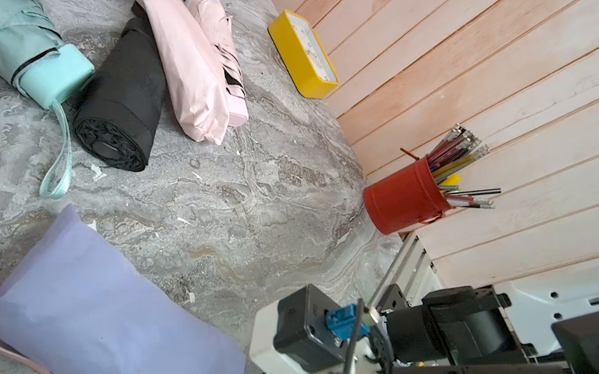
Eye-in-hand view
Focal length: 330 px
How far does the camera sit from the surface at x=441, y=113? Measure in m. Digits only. 0.69
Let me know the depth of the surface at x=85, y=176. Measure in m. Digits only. 0.23
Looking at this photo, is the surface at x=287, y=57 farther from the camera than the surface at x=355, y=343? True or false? True
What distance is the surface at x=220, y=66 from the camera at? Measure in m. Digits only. 0.36
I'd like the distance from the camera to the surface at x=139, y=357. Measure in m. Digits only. 0.17
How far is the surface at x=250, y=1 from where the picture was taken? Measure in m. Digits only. 0.60
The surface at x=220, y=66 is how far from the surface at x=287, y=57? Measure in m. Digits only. 0.26
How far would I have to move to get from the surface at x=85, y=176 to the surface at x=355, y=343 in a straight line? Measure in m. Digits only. 0.22
